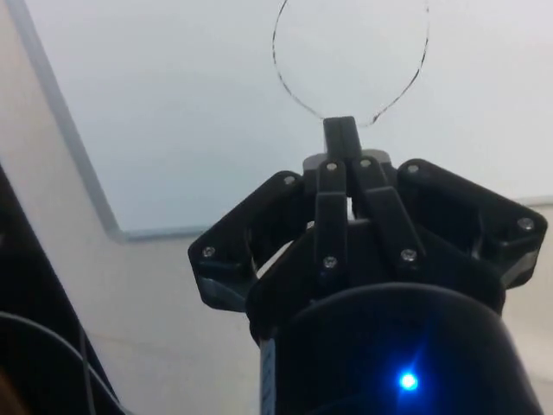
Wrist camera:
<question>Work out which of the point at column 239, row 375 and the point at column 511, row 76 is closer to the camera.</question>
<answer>The point at column 511, row 76.</answer>
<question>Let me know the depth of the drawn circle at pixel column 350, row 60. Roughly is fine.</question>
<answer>About 474 mm.</answer>
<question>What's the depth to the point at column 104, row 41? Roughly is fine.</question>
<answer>About 479 mm.</answer>
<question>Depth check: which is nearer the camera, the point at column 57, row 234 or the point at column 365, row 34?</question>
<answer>The point at column 365, row 34.</answer>
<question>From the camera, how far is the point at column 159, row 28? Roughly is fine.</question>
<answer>About 467 mm.</answer>
